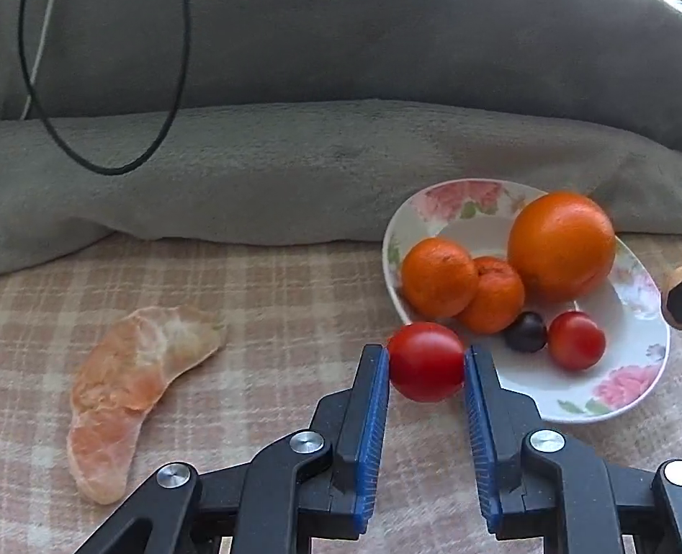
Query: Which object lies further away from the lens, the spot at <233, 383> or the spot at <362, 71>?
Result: The spot at <362, 71>.
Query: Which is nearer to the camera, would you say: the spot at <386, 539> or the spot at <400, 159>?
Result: The spot at <386, 539>.
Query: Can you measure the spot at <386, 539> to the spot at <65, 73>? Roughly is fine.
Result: Around 29cm.
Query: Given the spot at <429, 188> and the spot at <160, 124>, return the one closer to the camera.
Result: The spot at <160, 124>.
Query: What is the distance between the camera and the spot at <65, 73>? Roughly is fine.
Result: Around 21cm.
